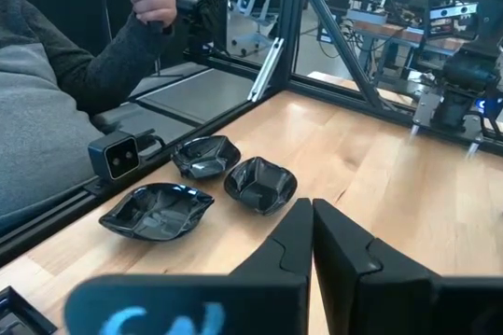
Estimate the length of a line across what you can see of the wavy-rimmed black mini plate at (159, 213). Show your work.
Physical size ~ 6.2 cm
Edge pixels: (153, 240), (158, 183)
Size in the image = sqrt((158 - 153)**2 + (240 - 183)**2) = 57 px
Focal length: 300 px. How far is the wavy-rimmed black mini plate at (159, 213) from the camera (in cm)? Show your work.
Distance = focal length * physical size / size in the image = 300 * 6.2 / 57 = 32.6 cm
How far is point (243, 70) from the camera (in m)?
0.726
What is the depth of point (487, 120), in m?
0.595
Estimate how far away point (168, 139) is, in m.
0.446
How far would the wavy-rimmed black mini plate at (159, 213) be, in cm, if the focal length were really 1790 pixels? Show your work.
Distance = focal length * physical size / size in the image = 1790 * 6.2 / 57 = 194.7 cm
